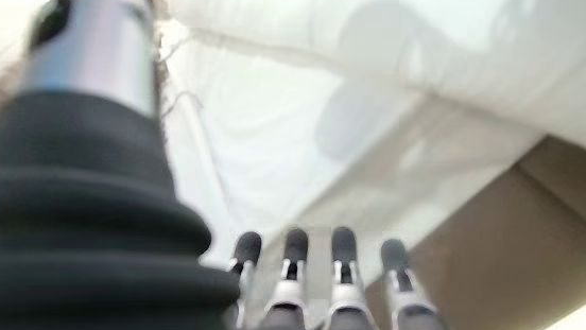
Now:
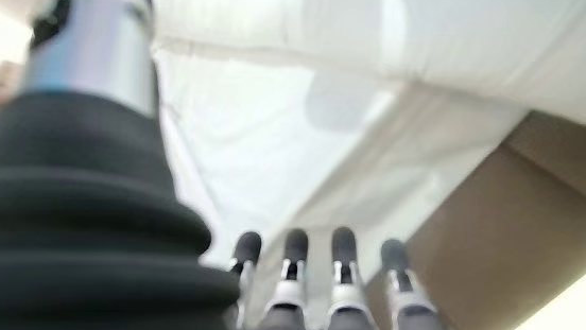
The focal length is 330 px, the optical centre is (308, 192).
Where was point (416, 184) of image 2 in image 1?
[424, 195]
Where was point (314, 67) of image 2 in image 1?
[337, 71]
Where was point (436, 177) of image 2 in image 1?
[446, 189]
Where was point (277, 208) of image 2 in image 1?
[284, 204]
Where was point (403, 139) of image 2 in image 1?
[416, 150]
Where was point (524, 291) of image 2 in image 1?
[521, 314]
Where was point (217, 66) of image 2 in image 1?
[243, 61]
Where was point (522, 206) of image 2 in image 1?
[529, 229]
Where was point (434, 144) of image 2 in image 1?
[446, 158]
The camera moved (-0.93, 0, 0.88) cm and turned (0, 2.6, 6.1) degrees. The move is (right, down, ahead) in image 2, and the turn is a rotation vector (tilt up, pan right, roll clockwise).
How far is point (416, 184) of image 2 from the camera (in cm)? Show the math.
In image 1: (424, 195)
Lens distortion: small
Corrected for the turn = (424, 195) rotated by (0, -2.6, -6.1) degrees = (407, 184)
Shift in x = 407 - 416 = -9 px, too small to triangulate
Estimated depth ≈ 43.9 cm
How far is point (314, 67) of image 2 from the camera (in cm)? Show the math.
In image 1: (337, 71)
Lens distortion: small
Corrected for the turn = (337, 71) rotated by (0, -2.6, -6.1) degrees = (309, 70)
Shift in x = 309 - 314 = -5 px, too small to triangulate
Estimated depth ≈ 46.5 cm
